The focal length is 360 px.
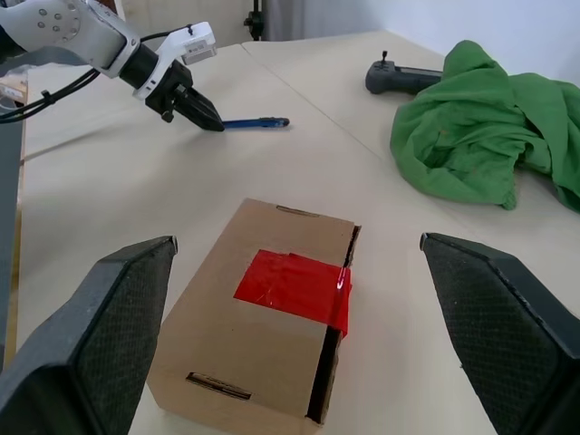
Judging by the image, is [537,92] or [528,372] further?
[537,92]

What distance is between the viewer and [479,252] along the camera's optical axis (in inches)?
3.06

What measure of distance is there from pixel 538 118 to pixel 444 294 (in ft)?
1.31

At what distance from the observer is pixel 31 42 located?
1.066 ft

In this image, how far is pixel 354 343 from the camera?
266 millimetres

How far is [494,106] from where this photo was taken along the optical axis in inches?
15.46

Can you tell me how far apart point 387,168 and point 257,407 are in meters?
0.34

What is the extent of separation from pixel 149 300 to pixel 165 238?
0.65 inches

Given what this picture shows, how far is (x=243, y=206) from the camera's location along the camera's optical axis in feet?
0.94

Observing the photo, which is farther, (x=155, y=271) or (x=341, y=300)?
(x=341, y=300)

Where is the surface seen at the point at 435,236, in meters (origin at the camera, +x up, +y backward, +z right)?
(-0.005, -0.095, 0.040)

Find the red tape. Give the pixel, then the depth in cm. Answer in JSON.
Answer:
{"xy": [295, 282], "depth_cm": 23.0}

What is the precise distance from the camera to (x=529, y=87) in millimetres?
390

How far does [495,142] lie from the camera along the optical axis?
1.284 ft

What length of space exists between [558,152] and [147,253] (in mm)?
458

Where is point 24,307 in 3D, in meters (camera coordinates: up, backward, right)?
(-0.071, -0.274, -0.203)

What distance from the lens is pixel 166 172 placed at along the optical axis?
410 millimetres

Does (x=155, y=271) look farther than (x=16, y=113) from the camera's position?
No
